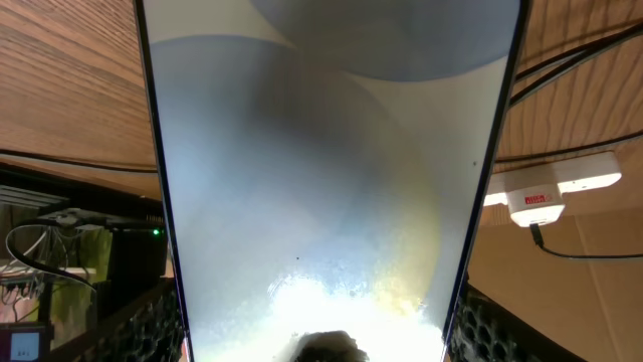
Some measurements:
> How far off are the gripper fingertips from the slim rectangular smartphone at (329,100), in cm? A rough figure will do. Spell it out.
Six centimetres
